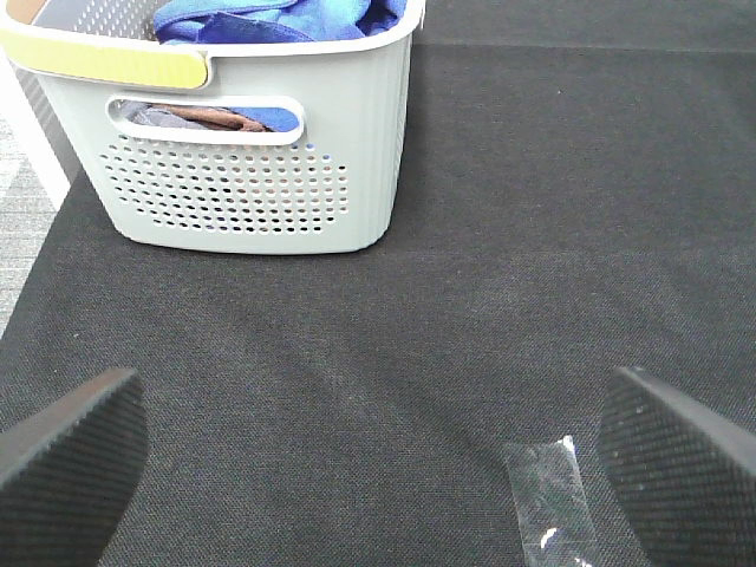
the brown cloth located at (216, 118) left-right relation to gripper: Left
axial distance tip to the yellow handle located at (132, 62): 244mm
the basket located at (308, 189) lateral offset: 43mm left
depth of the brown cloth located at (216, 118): 385mm
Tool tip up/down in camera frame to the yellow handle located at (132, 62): Up
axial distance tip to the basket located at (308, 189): 302mm
